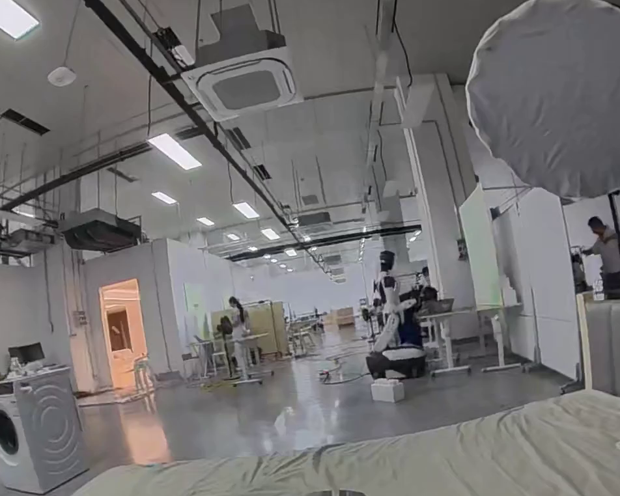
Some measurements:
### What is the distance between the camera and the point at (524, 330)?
361.0 cm

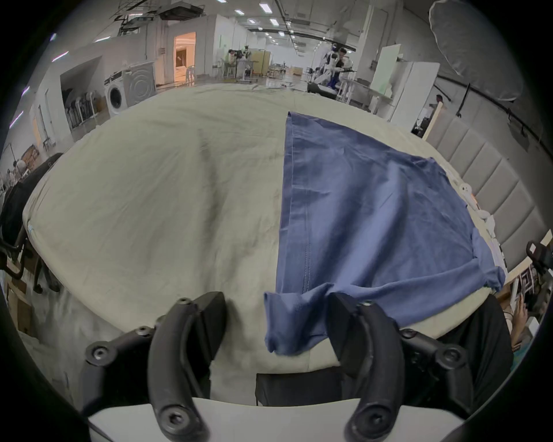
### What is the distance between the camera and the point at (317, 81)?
279.1 cm

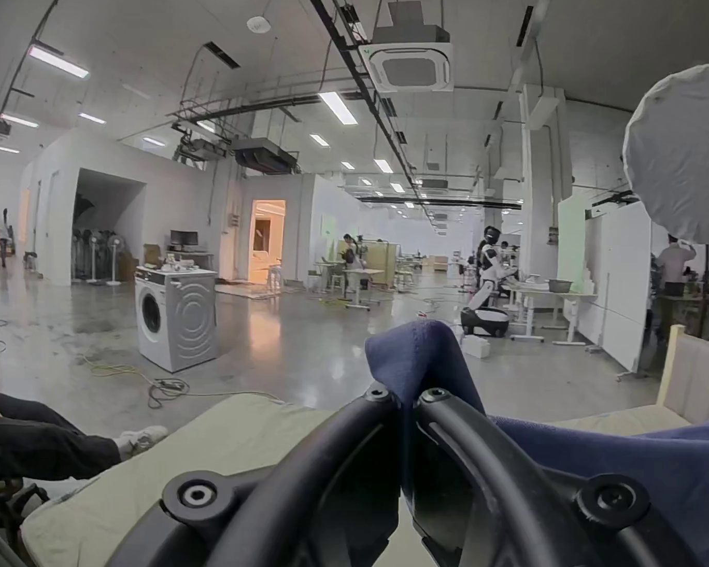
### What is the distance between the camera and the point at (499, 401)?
212.2 cm

